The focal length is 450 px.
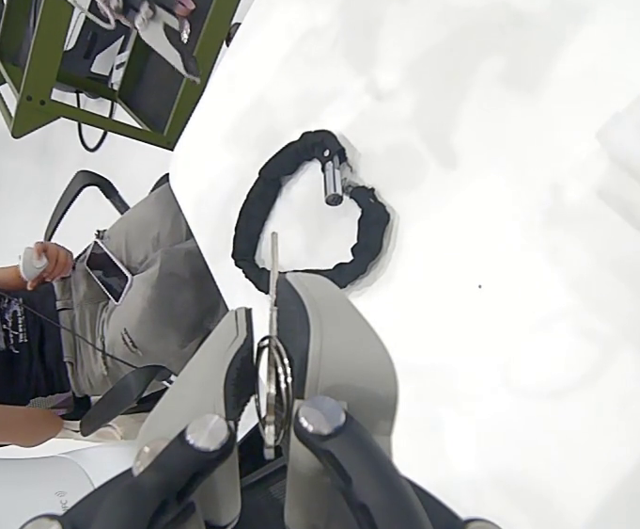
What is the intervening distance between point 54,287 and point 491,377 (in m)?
0.944

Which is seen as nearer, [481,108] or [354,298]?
[481,108]

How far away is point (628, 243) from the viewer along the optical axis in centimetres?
31.9

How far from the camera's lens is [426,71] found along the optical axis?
1.460 feet

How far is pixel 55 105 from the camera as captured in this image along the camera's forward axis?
0.875 meters

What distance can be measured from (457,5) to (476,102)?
9.9 cm

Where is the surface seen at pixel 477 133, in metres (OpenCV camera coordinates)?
(0.132, -0.111, 0.404)

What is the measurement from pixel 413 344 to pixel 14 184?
413.5cm

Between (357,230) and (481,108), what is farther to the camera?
(357,230)

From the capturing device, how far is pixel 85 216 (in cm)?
245.1

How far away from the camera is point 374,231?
0.442 meters

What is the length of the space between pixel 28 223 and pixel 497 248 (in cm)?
358.0

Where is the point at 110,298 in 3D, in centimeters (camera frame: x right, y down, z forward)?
(-45.8, 7.4, 92.9)

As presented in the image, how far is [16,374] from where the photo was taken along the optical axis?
836 mm

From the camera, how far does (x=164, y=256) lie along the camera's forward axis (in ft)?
2.721

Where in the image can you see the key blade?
[275, 271]

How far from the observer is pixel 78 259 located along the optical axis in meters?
0.993

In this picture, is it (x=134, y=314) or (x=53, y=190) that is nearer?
(x=134, y=314)
